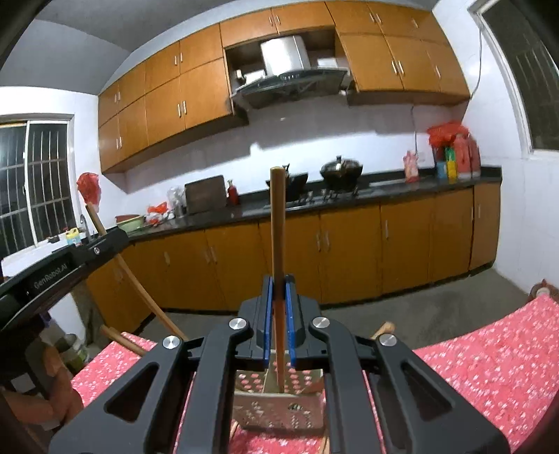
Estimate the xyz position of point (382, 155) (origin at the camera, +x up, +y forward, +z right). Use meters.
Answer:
(0.599, 1.603, 0.874)

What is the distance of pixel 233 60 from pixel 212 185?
116.7cm

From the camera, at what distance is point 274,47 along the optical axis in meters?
1.23

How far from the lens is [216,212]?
5.555 ft

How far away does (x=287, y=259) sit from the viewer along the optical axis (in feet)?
4.43

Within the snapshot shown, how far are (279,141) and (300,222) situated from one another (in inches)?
32.54

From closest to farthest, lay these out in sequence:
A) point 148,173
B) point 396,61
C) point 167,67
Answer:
point 396,61
point 167,67
point 148,173

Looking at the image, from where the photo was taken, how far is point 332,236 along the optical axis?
127.1 cm

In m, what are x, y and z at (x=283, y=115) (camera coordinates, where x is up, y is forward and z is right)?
(0.943, 1.655, 0.040)

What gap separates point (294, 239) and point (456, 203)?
1.15m

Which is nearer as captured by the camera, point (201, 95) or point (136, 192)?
point (201, 95)

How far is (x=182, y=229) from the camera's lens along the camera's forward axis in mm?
1409

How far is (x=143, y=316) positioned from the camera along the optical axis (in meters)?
1.47

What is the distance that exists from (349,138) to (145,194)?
2.12 metres

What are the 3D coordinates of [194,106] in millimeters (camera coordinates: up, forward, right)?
(925, 1378, -647)

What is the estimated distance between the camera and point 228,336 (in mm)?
67

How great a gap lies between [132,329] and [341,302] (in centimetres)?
164.2

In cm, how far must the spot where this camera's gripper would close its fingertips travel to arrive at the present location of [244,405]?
18.2

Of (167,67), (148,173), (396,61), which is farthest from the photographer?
(148,173)

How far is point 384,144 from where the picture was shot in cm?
157.7

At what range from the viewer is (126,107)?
144.5cm

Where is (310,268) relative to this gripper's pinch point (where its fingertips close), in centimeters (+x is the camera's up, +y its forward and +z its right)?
(-22.4, 121.4, 19.5)

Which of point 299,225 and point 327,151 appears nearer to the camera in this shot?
point 299,225

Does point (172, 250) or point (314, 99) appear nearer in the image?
point (172, 250)

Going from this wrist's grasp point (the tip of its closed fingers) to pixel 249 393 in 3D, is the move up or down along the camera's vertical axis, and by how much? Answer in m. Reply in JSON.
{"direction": "down", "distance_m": 0.131}

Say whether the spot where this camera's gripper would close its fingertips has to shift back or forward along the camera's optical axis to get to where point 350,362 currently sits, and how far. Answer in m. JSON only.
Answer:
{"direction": "back", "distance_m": 0.076}

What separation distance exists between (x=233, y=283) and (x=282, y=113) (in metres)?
1.42
